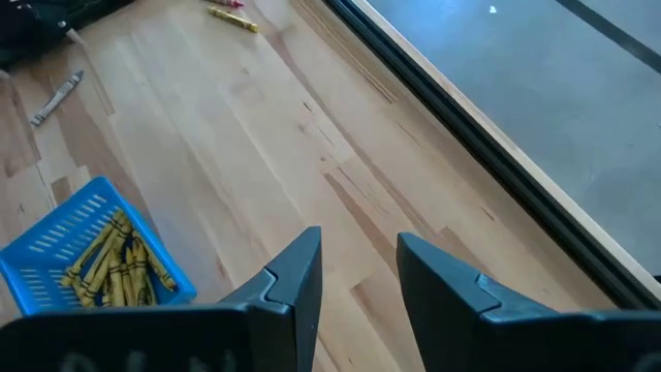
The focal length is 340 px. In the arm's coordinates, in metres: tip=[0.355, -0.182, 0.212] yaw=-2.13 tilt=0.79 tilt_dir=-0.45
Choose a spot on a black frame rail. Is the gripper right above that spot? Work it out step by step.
Black frame rail: pixel (625, 289)
Where the gripper would land: (375, 303)
Gap right in the image ≈ 0.214 m
Gap up in the image ≈ 0.008 m
Image right, in the arm's axes = (cos(yaw), sin(yaw)) = (cos(-2.13), sin(-2.13)) = (-0.531, -0.848)
Image up, in the arm's axes = (-sin(yaw), cos(yaw)) = (0.848, -0.531)
Move = gap right × image right + gap up × image up = 0.214 × (-0.531, -0.848) + 0.008 × (0.848, -0.531) = (-0.107, -0.186) m
Goal = tip + move = (0.355, -0.182) + (-0.107, -0.186) = (0.248, -0.368) m
Length of the move = √((-0.107)² + (-0.186)²) = 0.215 m
Lined up (within 0.02 m)? 0.215 ≥ 0.02, so no
